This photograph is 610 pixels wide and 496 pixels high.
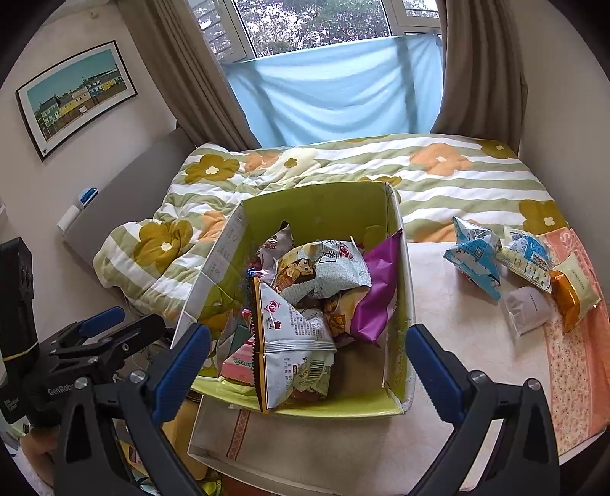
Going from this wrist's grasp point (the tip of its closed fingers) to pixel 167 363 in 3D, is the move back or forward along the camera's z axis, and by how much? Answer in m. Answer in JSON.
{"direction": "back", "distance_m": 0.055}

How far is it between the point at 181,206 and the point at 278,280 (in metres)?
0.887

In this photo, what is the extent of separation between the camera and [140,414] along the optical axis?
47 millimetres

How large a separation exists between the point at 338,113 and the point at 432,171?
745 millimetres

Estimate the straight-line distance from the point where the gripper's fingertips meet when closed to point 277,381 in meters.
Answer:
0.086

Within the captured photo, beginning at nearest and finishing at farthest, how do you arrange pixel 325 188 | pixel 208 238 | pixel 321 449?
pixel 321 449, pixel 325 188, pixel 208 238

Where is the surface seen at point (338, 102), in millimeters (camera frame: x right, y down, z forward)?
(196, -923, 1143)

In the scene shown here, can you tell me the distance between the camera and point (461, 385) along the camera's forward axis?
6.2 centimetres

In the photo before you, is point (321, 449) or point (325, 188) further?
point (325, 188)

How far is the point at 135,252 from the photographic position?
689 mm

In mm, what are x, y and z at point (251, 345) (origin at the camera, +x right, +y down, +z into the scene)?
(-63, 102, 260)

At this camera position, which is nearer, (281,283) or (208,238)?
(281,283)

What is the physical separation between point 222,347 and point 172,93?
155.4 centimetres

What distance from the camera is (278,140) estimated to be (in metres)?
1.387

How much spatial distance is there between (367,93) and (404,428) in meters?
1.458

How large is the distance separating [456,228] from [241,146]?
4.522 feet

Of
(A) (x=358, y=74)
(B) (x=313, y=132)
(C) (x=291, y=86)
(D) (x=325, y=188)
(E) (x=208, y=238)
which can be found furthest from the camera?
(B) (x=313, y=132)

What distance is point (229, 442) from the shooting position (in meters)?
0.241

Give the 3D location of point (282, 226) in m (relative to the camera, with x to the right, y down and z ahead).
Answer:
(-0.033, -0.049, 0.350)

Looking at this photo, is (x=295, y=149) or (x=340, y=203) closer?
(x=340, y=203)

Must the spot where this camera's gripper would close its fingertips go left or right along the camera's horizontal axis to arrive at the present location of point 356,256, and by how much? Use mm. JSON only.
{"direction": "right", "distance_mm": 55}

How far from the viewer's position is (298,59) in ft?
3.197

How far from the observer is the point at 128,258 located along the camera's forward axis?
66.9 centimetres

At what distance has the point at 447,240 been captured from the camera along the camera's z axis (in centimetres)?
55.9

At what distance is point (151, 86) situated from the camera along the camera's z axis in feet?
3.204

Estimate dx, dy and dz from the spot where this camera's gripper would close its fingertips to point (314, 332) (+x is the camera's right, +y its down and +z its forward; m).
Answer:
(0.008, 0.032, 0.083)

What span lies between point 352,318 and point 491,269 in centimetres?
21.1
